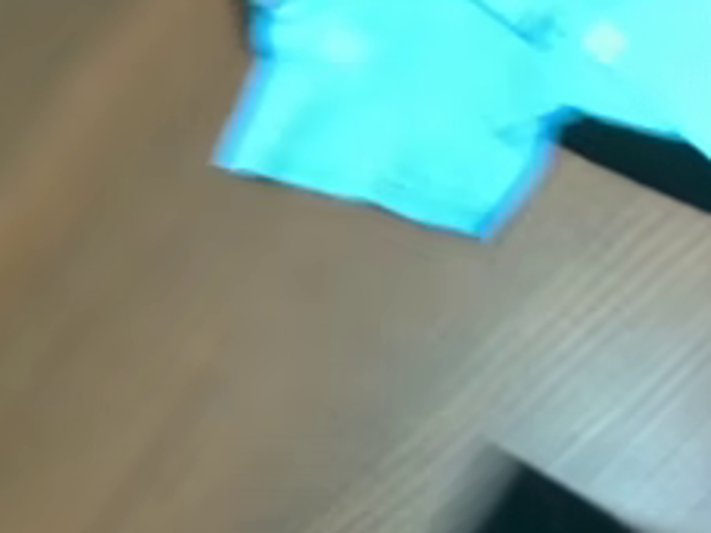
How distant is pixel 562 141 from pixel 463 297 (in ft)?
0.301

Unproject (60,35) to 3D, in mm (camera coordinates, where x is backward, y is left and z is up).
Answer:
(-690, 202, 157)

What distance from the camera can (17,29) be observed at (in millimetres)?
665

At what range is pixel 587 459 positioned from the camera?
0.480m

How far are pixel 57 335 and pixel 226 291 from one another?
0.426ft

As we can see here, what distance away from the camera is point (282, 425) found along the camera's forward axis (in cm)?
55.2

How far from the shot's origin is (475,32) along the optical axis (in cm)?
56.5

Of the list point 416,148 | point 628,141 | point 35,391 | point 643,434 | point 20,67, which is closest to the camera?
point 643,434

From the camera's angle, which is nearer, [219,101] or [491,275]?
[491,275]

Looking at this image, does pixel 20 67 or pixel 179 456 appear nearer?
pixel 179 456

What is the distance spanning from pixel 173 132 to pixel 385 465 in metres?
0.264

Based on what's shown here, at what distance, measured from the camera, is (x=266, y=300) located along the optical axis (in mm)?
581

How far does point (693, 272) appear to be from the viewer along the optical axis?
1.602 ft

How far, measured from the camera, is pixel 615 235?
50.8cm

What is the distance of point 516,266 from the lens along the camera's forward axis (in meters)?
0.524

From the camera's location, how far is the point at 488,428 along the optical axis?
50.4cm

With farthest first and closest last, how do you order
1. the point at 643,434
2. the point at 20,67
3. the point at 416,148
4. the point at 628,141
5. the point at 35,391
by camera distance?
1. the point at 20,67
2. the point at 35,391
3. the point at 416,148
4. the point at 628,141
5. the point at 643,434

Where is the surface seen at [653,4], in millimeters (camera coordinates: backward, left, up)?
(-525, -141, 124)

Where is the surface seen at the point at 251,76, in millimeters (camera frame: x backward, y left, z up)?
(-635, 66, 116)

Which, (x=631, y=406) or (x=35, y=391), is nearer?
(x=631, y=406)

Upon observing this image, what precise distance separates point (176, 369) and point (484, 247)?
194 mm

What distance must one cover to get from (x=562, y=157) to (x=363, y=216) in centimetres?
10.9

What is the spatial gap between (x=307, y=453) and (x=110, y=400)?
0.142 meters
